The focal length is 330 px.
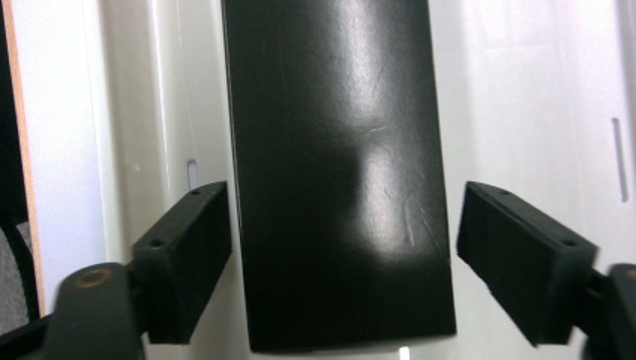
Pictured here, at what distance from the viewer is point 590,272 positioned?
0.209 ft

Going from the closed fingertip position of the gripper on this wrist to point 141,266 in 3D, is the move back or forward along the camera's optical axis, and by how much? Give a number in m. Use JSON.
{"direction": "back", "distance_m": 0.048}

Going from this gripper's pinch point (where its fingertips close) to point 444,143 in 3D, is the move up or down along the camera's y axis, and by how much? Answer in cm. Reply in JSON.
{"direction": "up", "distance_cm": 2.4}

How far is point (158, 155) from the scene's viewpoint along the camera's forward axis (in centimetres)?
12.8

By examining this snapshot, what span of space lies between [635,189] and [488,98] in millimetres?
72

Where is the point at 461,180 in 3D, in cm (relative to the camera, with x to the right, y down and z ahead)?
(5.9, 0.0, 13.3)

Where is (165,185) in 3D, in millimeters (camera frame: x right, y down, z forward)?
(-60, 2, 128)

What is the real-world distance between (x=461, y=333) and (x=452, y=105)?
9.4 centimetres

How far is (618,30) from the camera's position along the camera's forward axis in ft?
0.443

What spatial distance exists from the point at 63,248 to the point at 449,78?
0.555ft

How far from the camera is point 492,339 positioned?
0.437ft

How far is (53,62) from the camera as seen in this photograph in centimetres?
12.8

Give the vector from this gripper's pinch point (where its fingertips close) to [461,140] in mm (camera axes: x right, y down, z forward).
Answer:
(50, -25, 21)

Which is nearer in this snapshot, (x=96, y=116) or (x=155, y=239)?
(x=155, y=239)

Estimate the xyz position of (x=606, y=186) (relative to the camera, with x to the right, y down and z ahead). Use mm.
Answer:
(121, 2, 135)

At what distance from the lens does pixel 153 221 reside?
5.03 inches

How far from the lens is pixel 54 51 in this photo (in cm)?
12.8

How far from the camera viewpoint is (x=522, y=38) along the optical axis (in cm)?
13.4

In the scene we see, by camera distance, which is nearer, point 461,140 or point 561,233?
point 561,233

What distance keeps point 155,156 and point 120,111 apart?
0.023 m

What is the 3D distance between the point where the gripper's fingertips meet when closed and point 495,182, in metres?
0.069

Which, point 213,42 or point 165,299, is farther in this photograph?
point 213,42

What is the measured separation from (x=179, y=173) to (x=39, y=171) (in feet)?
0.181

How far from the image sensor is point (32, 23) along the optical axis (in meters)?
0.128

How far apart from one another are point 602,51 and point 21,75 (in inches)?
9.31
